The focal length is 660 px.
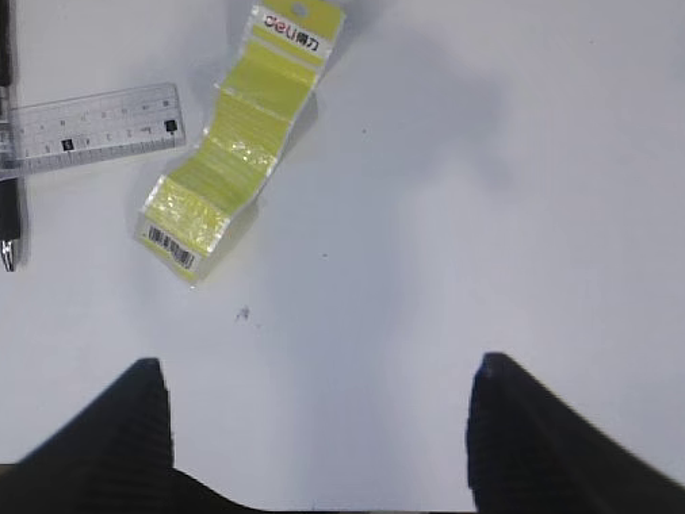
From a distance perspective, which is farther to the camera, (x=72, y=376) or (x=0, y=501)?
(x=72, y=376)

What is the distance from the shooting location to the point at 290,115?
0.945 feet

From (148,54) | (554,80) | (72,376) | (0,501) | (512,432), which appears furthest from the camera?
(72,376)

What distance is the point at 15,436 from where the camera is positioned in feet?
1.130

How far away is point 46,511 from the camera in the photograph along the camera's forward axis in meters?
0.072

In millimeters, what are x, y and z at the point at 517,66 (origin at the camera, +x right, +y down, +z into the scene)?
(75, -81, 285)

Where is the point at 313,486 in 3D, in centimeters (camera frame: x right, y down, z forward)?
(-1.4, 11.1, 32.6)

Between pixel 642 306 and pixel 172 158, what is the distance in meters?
0.221

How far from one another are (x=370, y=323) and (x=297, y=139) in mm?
92

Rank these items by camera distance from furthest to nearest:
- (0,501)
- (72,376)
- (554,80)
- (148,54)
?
1. (72,376)
2. (148,54)
3. (554,80)
4. (0,501)

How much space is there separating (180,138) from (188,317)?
0.086 metres

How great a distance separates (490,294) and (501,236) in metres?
0.027

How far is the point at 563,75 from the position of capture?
283 mm

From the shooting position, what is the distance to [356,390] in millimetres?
316

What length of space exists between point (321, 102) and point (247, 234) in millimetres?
71

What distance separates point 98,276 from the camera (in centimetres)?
32.7

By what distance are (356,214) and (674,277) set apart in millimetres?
138

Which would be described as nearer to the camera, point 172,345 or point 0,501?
point 0,501

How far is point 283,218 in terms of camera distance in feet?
1.016

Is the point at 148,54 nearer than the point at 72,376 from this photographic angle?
Yes

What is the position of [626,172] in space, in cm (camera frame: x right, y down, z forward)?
(12.0, -3.6, 28.6)

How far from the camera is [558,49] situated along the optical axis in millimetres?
282

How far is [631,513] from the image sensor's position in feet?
0.239
